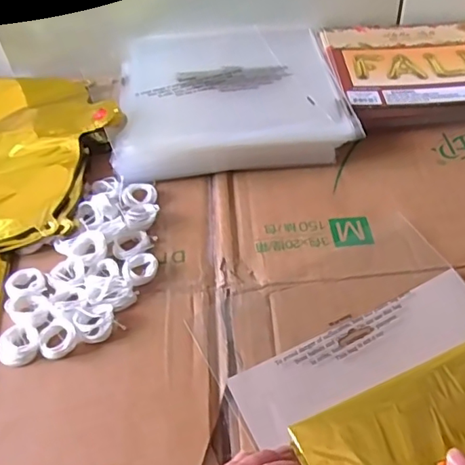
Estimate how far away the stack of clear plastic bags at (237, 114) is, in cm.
56.9
